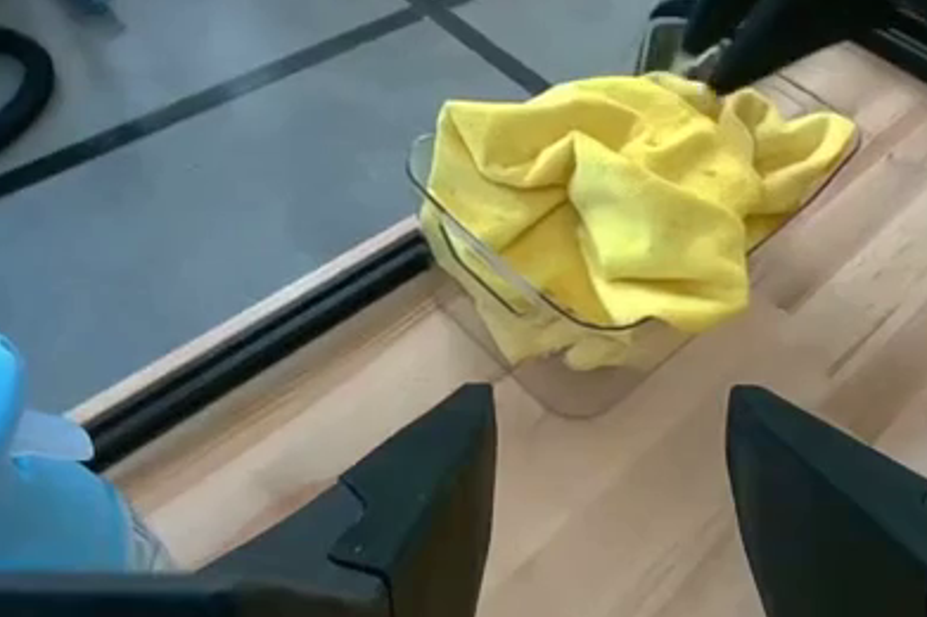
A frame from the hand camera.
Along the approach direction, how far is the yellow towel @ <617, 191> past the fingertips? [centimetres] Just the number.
30.6
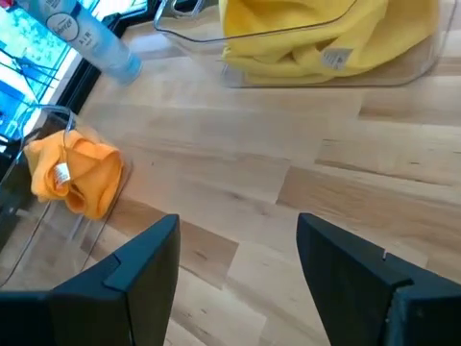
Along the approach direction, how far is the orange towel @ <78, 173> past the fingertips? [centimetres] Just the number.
24.4
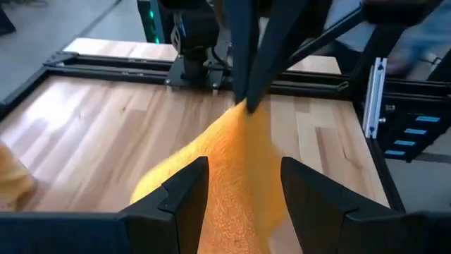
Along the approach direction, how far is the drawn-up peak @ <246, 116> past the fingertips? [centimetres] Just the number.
3.0
